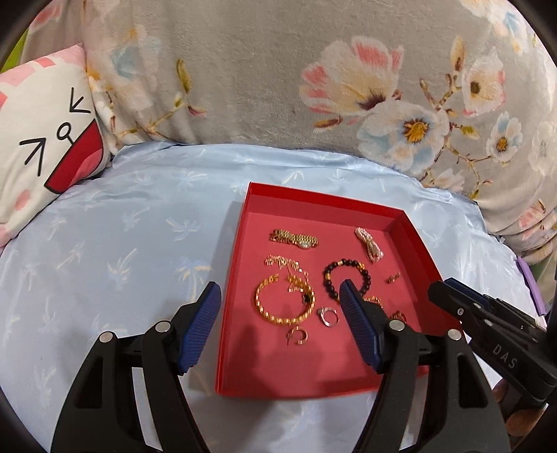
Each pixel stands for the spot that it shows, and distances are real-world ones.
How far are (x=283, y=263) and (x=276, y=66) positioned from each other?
319mm

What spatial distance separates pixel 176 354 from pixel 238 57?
1.305 feet

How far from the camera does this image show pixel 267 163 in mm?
382

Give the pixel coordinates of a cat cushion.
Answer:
[38, 146]

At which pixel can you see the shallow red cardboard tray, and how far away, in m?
[416, 240], 0.258 m

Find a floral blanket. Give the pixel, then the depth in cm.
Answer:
(243, 76), 30.7 cm

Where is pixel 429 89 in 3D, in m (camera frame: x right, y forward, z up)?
(0.294, 0.275, 0.268)

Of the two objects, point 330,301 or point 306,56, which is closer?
point 330,301

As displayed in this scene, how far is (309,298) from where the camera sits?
0.693 ft

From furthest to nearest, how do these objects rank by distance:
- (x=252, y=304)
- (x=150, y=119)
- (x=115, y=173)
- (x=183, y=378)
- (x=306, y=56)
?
(x=150, y=119) > (x=115, y=173) > (x=306, y=56) > (x=252, y=304) > (x=183, y=378)

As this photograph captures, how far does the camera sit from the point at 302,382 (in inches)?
5.81

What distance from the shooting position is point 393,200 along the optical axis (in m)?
0.36

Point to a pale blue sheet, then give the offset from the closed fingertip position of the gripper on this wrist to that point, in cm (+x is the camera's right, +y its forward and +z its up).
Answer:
[115,244], offset (-20.3, 7.9, 1.2)

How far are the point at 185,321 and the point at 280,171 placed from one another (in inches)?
12.48

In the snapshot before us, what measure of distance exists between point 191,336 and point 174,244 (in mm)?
187

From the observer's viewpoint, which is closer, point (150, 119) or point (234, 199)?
point (234, 199)

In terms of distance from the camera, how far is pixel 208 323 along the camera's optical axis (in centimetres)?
9.0

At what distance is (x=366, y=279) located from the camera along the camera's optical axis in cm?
24.3

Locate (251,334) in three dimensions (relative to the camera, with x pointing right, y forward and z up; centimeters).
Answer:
(-2.5, 17.4, -9.8)

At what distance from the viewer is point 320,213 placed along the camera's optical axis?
0.30 meters

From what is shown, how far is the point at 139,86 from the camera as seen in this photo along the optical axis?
291 mm
